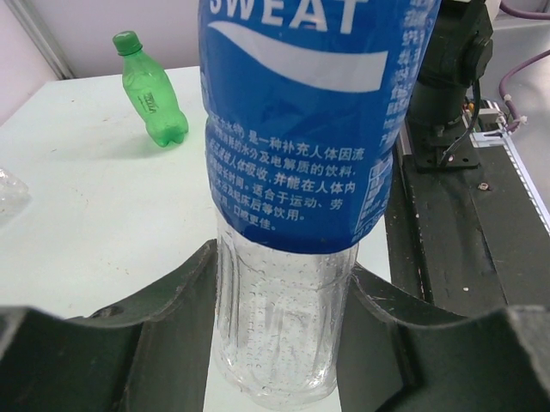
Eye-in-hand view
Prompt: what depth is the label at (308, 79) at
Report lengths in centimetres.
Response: 5.9 cm.

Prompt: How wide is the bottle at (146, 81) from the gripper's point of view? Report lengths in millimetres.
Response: 59 mm.

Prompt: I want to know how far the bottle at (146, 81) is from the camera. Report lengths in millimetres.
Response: 440 mm.

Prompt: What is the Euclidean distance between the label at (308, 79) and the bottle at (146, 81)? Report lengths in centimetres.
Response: 44.5 cm.

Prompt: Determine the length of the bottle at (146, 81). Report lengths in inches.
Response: 6.1 in.

